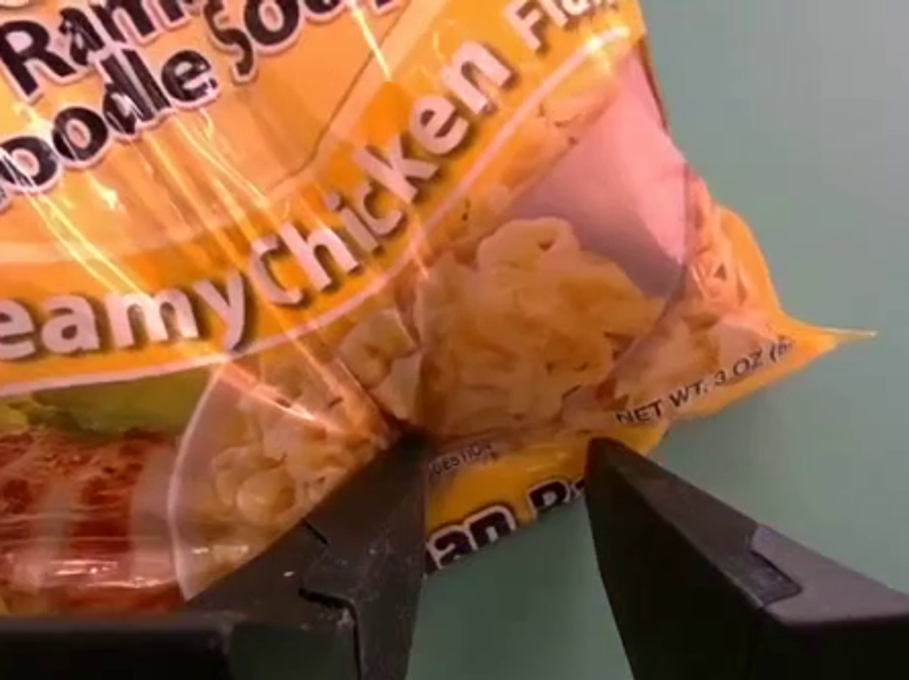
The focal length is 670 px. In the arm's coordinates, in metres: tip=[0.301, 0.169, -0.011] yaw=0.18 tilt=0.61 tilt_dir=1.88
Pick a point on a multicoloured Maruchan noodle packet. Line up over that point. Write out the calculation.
Multicoloured Maruchan noodle packet: at (231, 233)
Going straight down, the gripper lands at: (524, 483)
Offset right in the image ~ -0.036 m
Offset up in the image ~ 0.030 m
Image right, in the arm's axes = (cos(yaw), sin(yaw)) = (cos(0.18), sin(0.18)) = (0.984, 0.179)
Image up, in the arm's axes = (-sin(yaw), cos(yaw)) = (-0.179, 0.984)
Move = offset right * image right + offset up * image up = -0.036 * (0.984, 0.179) + 0.030 * (-0.179, 0.984) = (-0.041, 0.023) m
Target = tip + move = (0.301, 0.169) + (-0.041, 0.023) = (0.260, 0.192) m
Distance to move = sqrt((-0.041)**2 + 0.023**2) = 0.047 m
Lined up before the move (within 0.02 m)? 0.047 >= 0.02, so no
